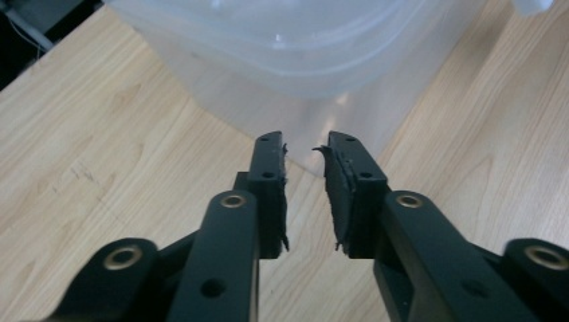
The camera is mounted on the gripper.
does the point at <62, 22> sit closer to the lens than the point at <175, 133> does
Options: No | Yes
Answer:
No
In this picture, how far from the camera is the point at <387, 91>?
Options: 68 mm | 212 mm | 375 mm | 120 mm
Answer:
212 mm
the depth at the point at <298, 252>?
Options: 1746 mm | 808 mm | 173 mm | 374 mm
Answer:
173 mm
What's the distance to the point at <371, 128> from the camera position?
Options: 201 mm | 137 mm | 93 mm | 294 mm
Answer:
201 mm
Estimate the camera's range to the point at <24, 28>.
Options: 732 mm | 2020 mm | 1216 mm
Answer:
1216 mm
distance from camera to the point at <243, 238>?
Options: 63 mm | 36 mm
Answer:
63 mm
